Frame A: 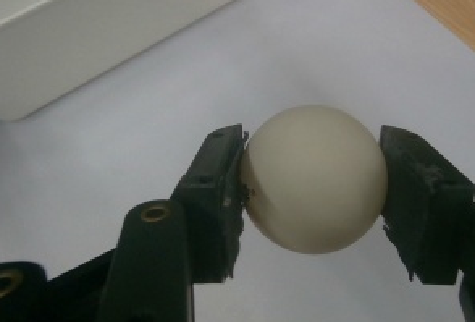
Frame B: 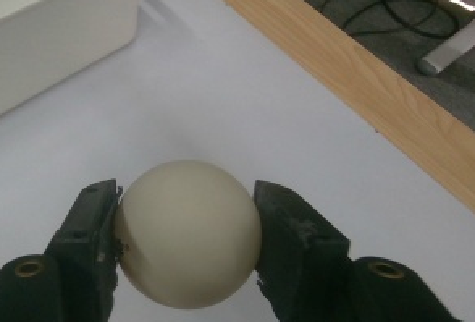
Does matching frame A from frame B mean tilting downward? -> Yes.
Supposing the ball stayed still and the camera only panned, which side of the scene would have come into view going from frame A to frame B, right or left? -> Right.
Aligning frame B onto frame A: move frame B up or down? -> Up.
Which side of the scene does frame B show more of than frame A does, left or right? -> Right.
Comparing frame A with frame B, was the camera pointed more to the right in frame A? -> No.
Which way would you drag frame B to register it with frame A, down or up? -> Up.
